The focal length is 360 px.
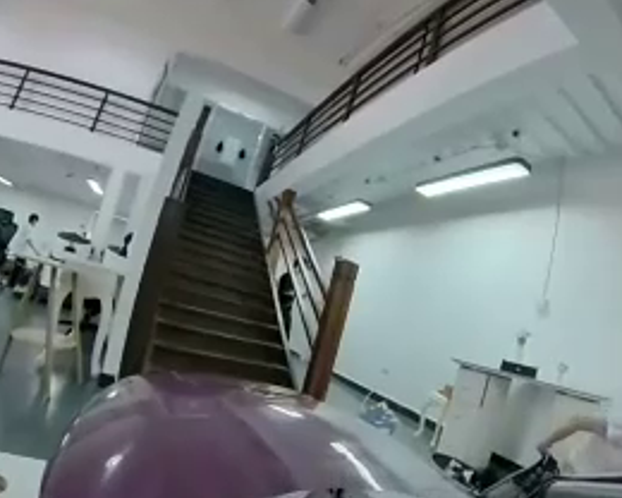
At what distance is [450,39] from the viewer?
2767 mm

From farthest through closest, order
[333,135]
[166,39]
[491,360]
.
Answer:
[166,39], [333,135], [491,360]

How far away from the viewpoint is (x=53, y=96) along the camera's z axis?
5420 millimetres

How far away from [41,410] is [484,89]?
3146 millimetres

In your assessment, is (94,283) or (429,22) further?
(429,22)

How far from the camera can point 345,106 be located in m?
4.308

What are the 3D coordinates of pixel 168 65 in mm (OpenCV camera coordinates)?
(-2862, -3773, 6956)

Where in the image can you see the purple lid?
(163, 446)

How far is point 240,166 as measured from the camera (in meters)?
8.199

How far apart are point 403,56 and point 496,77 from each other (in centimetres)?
175.5

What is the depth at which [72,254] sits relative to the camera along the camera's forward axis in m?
4.781

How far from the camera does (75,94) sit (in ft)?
18.268

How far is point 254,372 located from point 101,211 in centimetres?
426.9

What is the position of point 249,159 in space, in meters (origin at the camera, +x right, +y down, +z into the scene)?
(-1.389, -2.066, 8.289)

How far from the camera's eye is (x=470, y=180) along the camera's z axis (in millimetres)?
2905

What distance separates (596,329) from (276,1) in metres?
7.638

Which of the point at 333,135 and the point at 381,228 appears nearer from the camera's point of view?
the point at 333,135

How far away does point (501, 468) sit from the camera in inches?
82.71
